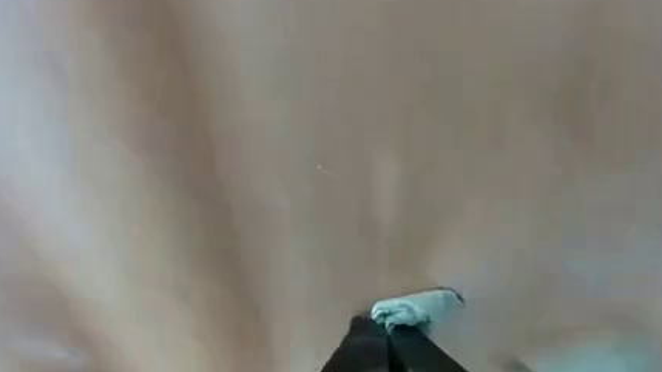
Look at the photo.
In the end effector's frame, what displacement reaches the small pale Stevia packet?
=> 0.3 centimetres to the right, 1.6 centimetres up and 1.3 centimetres back to reach the small pale Stevia packet.
